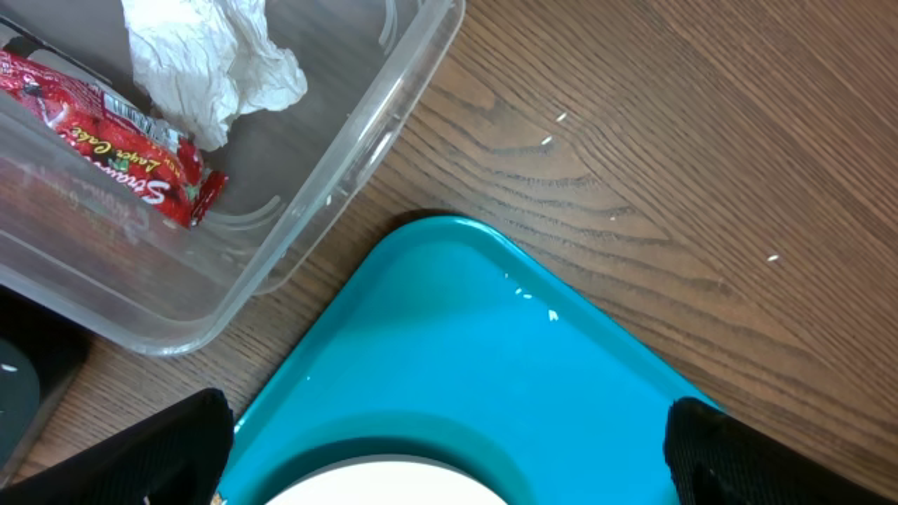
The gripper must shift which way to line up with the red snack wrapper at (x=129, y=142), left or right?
left
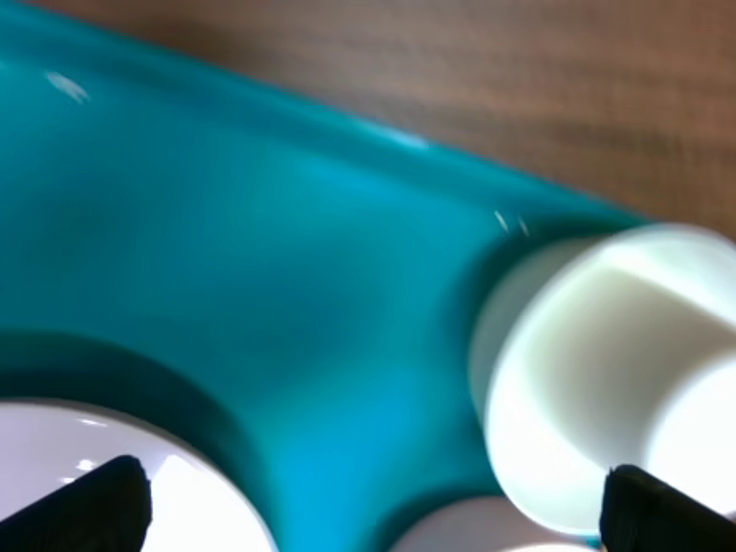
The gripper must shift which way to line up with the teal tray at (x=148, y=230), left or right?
left
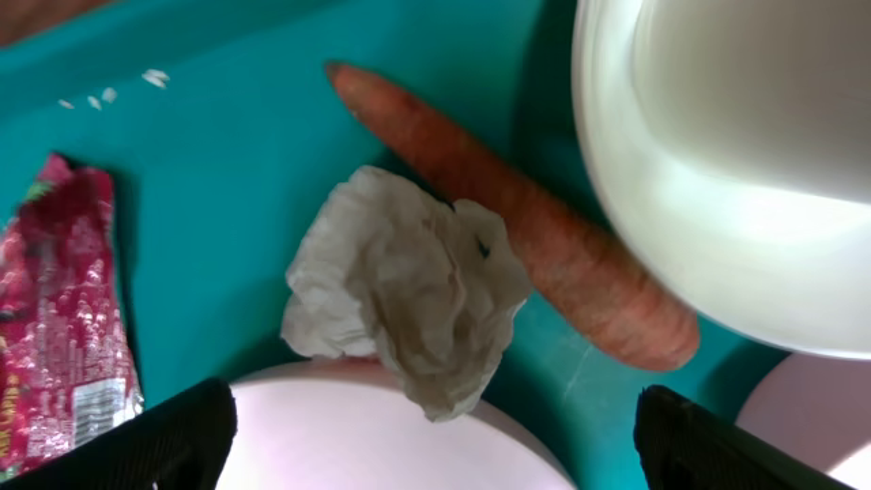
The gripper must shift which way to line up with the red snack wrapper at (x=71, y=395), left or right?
left
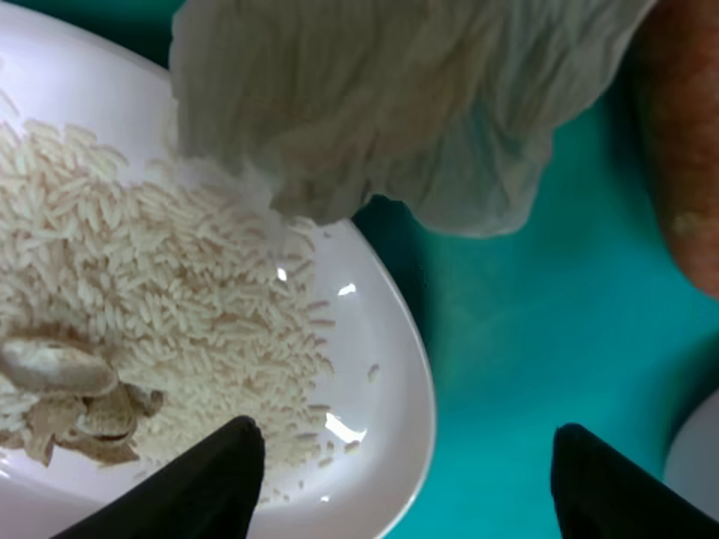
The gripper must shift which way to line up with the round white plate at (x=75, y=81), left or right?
left
